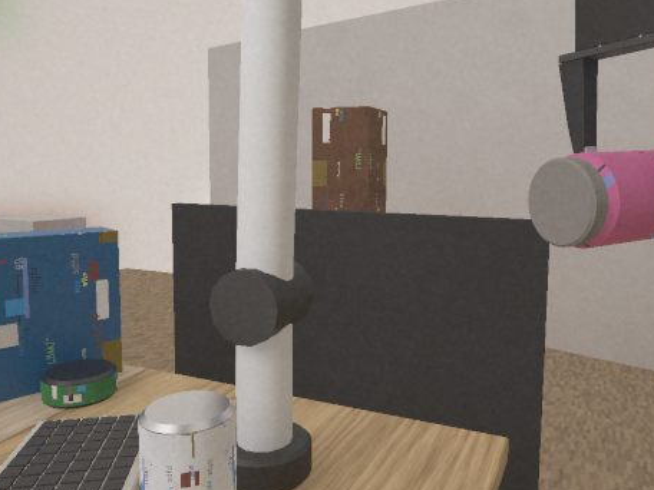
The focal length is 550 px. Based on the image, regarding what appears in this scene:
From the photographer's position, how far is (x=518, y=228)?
86.6 centimetres

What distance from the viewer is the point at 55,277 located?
0.74m

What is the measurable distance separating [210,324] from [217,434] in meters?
0.80

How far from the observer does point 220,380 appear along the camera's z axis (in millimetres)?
1181

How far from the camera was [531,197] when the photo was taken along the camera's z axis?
386 mm

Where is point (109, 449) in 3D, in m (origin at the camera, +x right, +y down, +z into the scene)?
(-0.212, 0.200, 0.571)

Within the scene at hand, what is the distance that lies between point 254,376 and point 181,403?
0.10 meters

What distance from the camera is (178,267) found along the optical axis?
47.05 inches

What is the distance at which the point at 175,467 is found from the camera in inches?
15.03

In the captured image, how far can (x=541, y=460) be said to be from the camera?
7.554 feet

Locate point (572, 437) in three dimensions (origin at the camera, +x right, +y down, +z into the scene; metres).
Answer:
(1.135, 0.888, 2.488)

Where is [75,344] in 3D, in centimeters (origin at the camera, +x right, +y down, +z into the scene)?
(-33.2, 13.1, 76.9)

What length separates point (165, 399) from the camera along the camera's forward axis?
424 millimetres

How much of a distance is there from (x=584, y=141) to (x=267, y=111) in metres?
0.26

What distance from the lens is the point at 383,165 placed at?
207.6 centimetres
